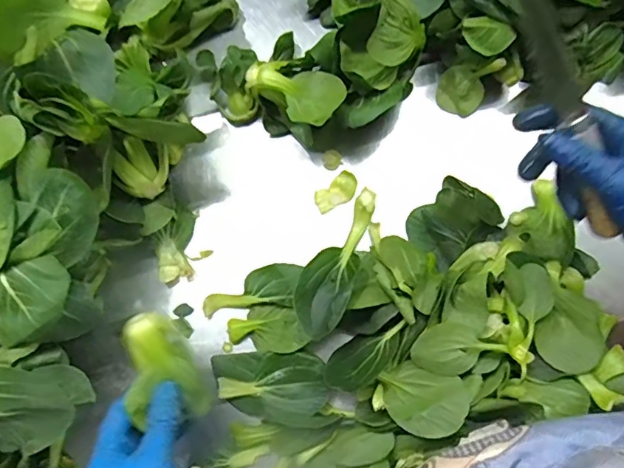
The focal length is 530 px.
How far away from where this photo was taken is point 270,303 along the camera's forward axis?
443 millimetres

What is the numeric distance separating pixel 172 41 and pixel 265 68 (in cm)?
10.4

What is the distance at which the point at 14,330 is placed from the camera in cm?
33.7

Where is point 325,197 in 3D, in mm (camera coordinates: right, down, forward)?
(12, -33, 475)

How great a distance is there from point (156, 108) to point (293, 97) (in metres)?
0.128

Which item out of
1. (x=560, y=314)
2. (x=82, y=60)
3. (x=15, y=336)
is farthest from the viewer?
(x=560, y=314)

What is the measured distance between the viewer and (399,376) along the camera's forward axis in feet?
1.374

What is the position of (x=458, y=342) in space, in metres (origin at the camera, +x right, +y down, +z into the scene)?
(0.112, 0.084, 0.405)

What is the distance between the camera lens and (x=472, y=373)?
40.6 cm

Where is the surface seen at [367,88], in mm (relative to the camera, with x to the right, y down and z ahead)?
(46, -121, 438)

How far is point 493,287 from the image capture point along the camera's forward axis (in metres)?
0.433

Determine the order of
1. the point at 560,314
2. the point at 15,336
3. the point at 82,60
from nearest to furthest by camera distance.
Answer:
the point at 15,336 < the point at 82,60 < the point at 560,314

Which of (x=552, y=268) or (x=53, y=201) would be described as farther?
(x=552, y=268)

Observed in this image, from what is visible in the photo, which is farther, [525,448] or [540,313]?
[540,313]

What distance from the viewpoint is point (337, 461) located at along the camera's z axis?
1.341 ft

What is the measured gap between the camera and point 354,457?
0.408 metres

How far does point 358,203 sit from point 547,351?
0.193m

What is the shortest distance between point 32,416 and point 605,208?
0.404 m

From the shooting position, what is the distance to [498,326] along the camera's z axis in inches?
16.62

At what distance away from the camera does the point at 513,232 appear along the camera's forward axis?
1.501 feet

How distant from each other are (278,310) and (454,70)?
26.5 cm

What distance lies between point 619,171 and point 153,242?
0.357 metres

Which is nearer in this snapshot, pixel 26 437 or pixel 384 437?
pixel 26 437
